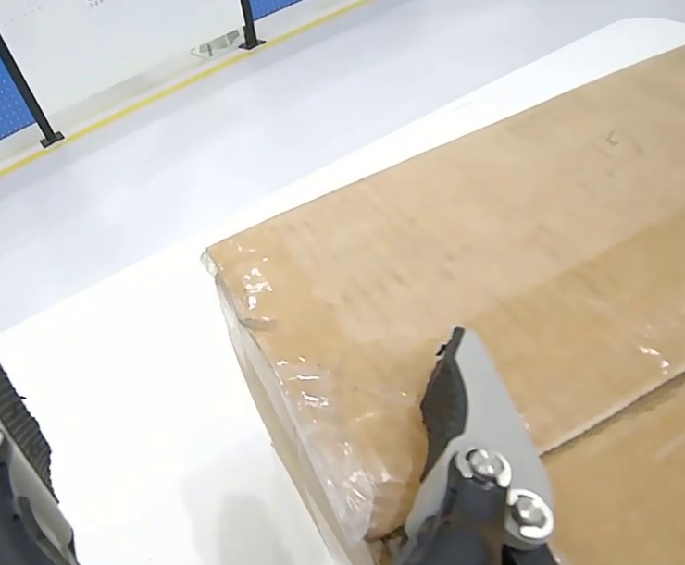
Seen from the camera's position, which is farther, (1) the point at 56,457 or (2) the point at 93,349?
(2) the point at 93,349

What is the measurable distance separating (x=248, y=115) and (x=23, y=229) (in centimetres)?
113.5

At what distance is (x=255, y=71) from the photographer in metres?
2.444

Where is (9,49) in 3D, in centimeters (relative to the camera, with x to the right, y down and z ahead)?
(-171.8, -126.6, 205.1)

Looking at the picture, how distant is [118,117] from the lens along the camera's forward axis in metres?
2.257

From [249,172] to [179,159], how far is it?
14.86 inches

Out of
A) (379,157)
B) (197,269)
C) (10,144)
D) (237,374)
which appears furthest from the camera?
(10,144)

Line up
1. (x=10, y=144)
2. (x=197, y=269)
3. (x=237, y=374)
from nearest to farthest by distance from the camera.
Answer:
(x=237, y=374)
(x=197, y=269)
(x=10, y=144)

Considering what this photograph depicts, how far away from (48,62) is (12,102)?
0.985 feet

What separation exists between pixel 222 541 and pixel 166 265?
24.5 cm

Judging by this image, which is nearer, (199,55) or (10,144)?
(10,144)

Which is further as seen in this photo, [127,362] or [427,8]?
[427,8]

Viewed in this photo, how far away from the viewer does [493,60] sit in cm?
221.5

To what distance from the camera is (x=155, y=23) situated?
2.541 m

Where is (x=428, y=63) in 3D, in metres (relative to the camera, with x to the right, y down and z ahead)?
(0.380, -1.006, 2.262)

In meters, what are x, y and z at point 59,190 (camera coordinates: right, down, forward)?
(-1.250, -0.431, 1.794)

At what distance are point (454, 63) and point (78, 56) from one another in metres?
1.981

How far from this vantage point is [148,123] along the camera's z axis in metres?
2.158

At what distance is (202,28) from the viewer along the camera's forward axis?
2.750 metres

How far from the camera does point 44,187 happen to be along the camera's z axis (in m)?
1.829

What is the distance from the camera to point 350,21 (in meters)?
2.803

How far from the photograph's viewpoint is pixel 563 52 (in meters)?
0.617

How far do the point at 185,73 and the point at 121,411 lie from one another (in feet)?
9.034
